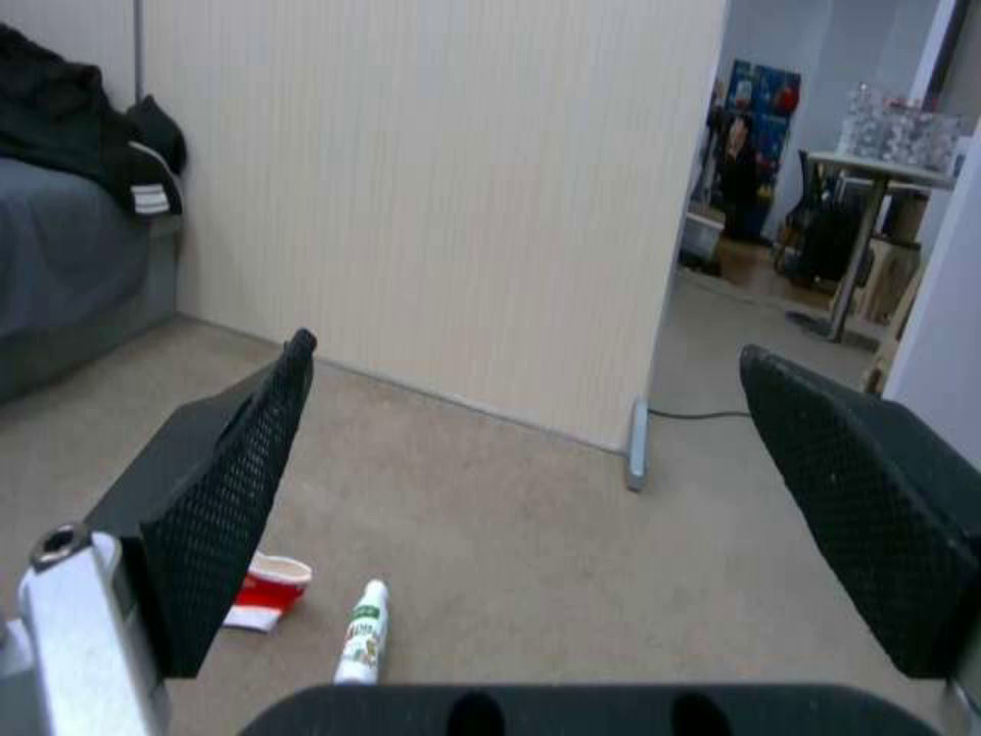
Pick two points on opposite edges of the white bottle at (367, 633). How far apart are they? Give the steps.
True size: about 4.6 cm
Endpoints: (347, 629), (385, 637)
Size in the image = sqrt((385 - 347)^2 + (637 - 629)^2) = 39 px
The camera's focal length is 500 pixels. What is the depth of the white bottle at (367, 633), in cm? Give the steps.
Distance from the camera = focal length * true size / size in the image = 500 * 4.6 / 39 = 59.0 cm
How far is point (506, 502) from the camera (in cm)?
95.3
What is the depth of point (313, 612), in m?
0.663
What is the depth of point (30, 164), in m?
0.948
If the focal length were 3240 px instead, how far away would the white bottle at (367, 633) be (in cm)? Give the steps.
Distance from the camera = focal length * true size / size in the image = 3240 * 4.6 / 39 = 382.2 cm
